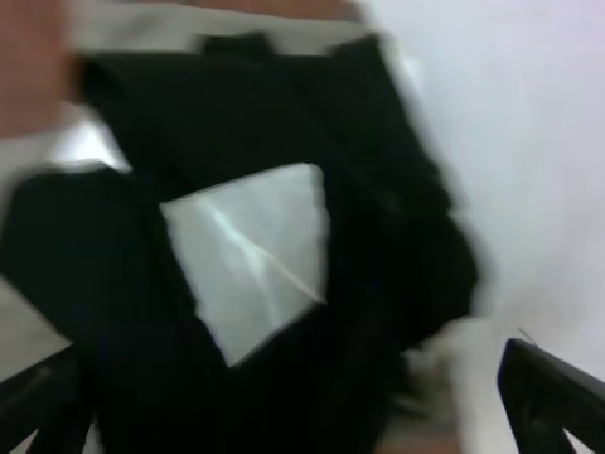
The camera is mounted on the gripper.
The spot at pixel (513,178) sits 0.31 m from the camera.
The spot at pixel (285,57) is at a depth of 0.21 m.
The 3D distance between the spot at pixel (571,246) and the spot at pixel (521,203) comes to 0.04 m.
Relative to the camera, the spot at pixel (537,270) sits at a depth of 0.32 m.
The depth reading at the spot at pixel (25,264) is 0.17 m.
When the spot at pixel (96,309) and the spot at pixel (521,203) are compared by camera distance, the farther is the spot at pixel (521,203).
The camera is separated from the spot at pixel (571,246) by 0.29 m.
